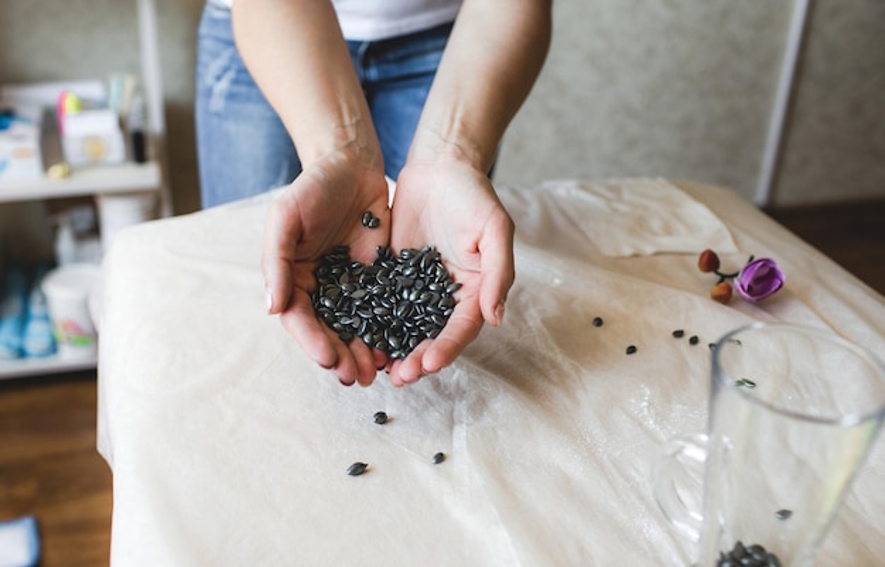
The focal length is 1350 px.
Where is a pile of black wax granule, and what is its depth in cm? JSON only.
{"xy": [385, 297], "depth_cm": 106.0}
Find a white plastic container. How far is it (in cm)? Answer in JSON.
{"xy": [72, 308], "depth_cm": 178.0}
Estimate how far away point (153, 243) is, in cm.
117.0
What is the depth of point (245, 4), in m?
1.231
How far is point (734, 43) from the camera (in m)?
2.272
